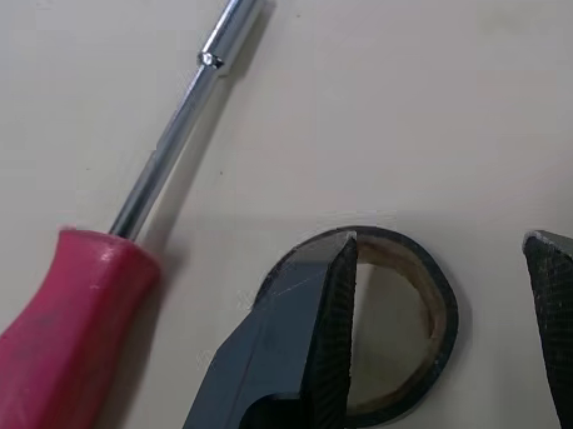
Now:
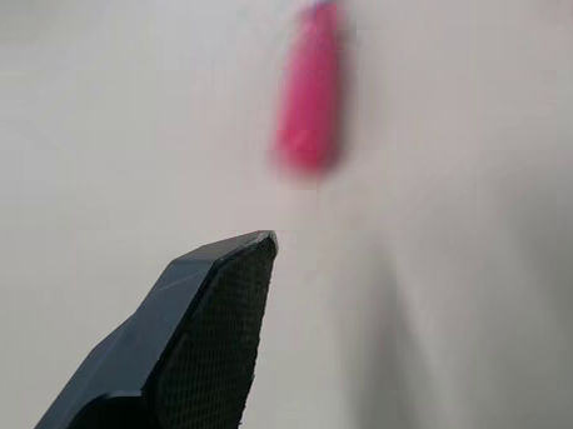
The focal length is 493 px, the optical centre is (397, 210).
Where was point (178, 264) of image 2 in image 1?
on the gripper
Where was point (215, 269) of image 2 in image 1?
on the gripper
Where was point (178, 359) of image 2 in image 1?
on the gripper
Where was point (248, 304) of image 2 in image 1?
on the gripper
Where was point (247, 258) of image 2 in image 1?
on the gripper
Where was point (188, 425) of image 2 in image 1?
on the gripper
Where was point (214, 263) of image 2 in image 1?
on the gripper
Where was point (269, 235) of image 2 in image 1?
on the gripper
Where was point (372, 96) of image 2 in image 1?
hidden
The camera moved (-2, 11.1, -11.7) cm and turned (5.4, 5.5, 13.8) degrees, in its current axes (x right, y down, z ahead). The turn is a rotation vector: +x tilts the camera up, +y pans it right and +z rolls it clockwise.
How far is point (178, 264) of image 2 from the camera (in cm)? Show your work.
Match in image 1: it moves with the camera, so can't triangulate
Estimated depth ≈ 7.3 cm
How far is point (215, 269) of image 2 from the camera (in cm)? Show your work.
Match in image 1: it moves with the camera, so can't triangulate
Estimated depth ≈ 7.3 cm
